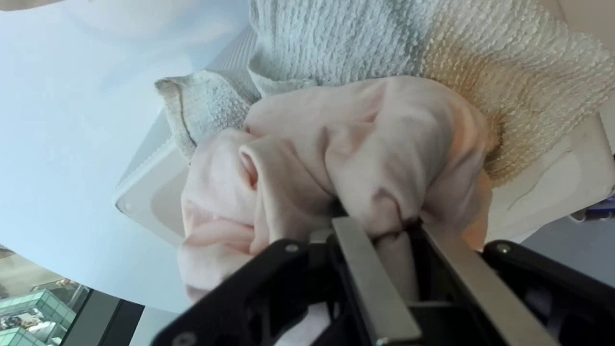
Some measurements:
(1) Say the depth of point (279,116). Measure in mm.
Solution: Approximately 193mm.
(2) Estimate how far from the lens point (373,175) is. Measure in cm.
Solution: Roughly 13.4cm from the viewpoint.
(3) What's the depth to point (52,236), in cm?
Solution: About 60.9cm from the camera.
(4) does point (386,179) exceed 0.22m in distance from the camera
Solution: nope
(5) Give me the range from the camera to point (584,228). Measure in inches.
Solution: It's about 47.7in away.
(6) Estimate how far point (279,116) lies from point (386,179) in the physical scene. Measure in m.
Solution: Estimated: 0.083m.
